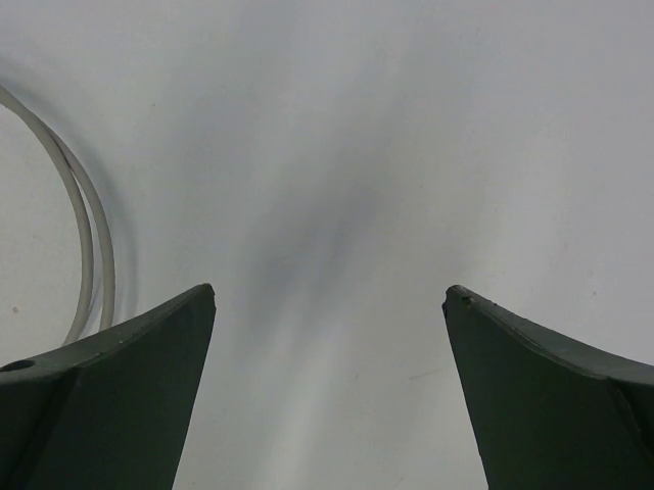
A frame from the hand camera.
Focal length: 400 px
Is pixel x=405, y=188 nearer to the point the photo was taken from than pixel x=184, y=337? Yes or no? No.
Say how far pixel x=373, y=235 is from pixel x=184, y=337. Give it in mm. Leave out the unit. 164
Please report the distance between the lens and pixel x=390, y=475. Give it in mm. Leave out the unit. 259
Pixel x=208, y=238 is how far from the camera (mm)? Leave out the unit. 253
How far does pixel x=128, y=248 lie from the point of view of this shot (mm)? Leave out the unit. 248
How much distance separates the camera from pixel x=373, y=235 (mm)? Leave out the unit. 264
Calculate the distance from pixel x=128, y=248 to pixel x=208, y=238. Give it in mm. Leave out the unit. 50
